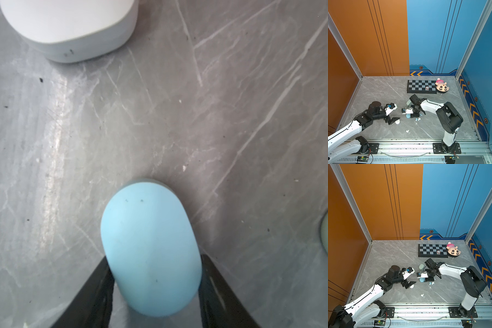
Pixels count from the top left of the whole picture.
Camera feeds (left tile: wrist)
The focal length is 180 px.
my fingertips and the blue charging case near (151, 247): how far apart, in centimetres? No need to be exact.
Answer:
2
